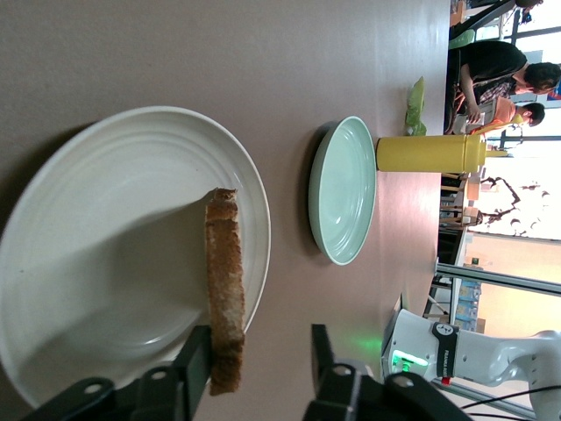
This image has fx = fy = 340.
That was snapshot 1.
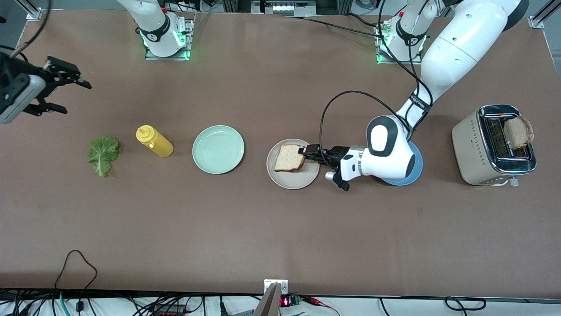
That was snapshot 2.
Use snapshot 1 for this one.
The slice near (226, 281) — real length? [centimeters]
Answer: 9.7 cm
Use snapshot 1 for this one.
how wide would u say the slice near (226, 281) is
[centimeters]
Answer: 1.7 cm
